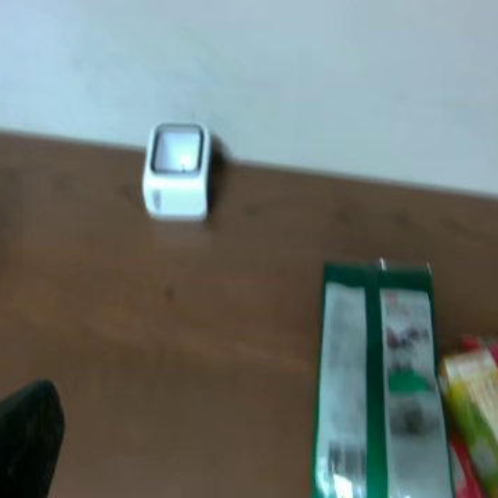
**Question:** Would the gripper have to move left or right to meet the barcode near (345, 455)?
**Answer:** right

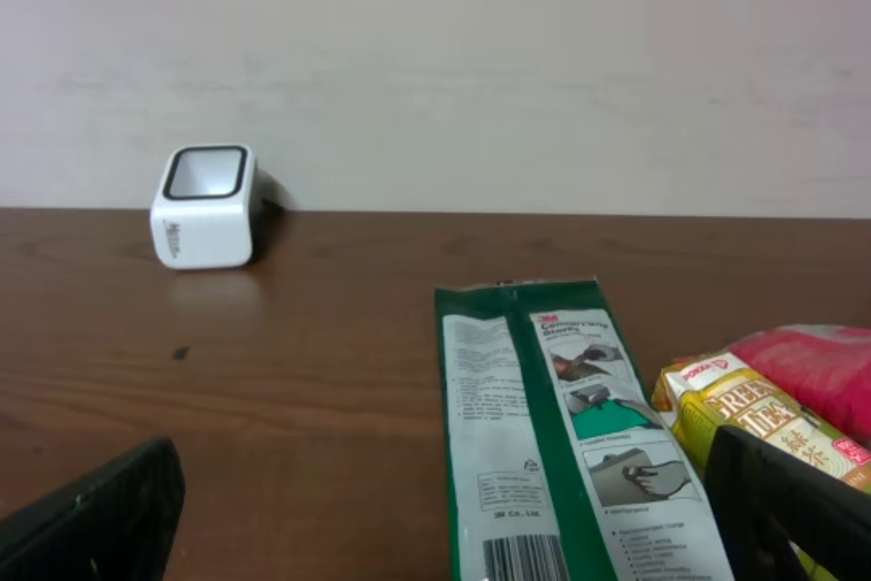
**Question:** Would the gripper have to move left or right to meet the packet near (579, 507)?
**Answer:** right

